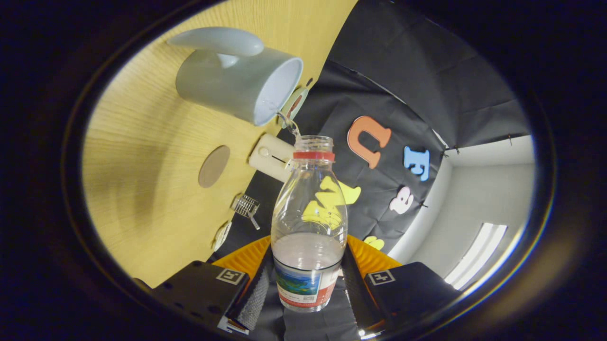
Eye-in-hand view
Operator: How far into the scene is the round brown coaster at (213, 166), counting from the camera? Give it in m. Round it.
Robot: 0.29
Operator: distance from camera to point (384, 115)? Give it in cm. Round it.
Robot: 89
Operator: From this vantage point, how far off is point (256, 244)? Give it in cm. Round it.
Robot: 11
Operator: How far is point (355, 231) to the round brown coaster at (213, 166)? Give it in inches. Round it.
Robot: 41
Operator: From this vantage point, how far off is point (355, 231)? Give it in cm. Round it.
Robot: 103
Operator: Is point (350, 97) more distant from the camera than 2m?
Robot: No
